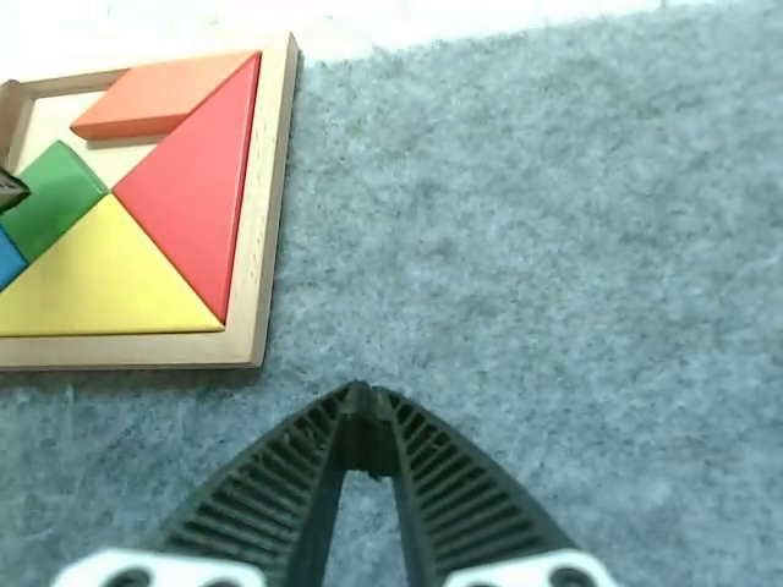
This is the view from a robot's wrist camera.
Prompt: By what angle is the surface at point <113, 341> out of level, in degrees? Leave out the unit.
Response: 3

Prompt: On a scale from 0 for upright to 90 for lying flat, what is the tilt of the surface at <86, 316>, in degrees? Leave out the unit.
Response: 90

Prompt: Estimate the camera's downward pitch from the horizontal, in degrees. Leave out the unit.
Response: 68

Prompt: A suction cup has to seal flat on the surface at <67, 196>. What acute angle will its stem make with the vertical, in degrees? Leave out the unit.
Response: 1

